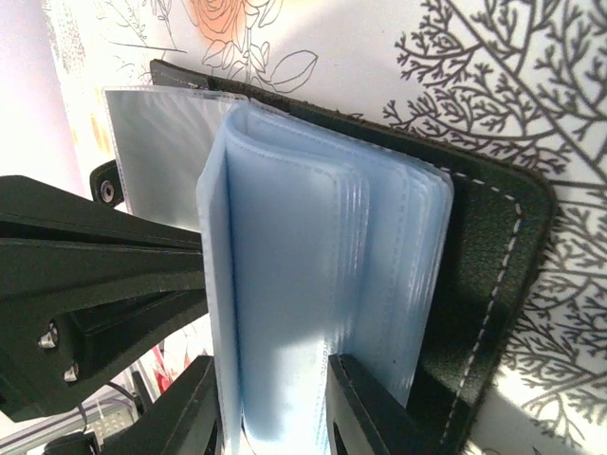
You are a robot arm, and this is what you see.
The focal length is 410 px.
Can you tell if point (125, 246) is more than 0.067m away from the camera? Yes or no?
yes
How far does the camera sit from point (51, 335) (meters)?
Approximately 0.111m.
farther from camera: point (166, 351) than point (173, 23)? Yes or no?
yes
